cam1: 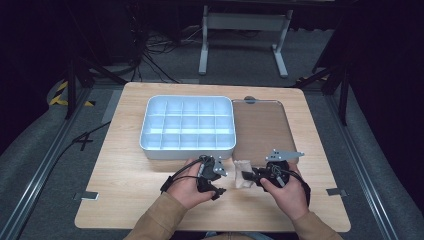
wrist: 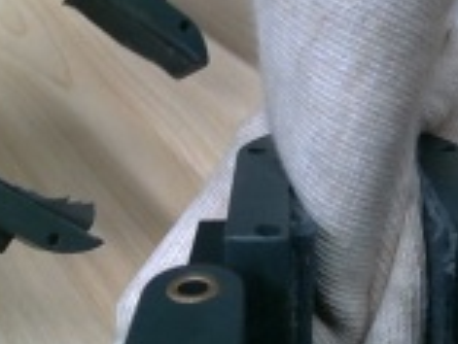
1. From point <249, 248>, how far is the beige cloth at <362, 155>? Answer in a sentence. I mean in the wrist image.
The distance is about 1.8 centimetres.
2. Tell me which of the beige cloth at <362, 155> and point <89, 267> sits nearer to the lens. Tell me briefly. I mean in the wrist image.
The beige cloth at <362, 155>, it seems.
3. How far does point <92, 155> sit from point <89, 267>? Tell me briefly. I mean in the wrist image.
Just about 4.4 centimetres.
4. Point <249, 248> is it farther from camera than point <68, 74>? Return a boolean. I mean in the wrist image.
false
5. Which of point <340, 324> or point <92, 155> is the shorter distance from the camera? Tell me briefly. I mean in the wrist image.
Point <340, 324>, by the look of it.
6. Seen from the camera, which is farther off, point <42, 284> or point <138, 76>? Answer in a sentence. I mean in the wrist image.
Point <138, 76> is the farther one.
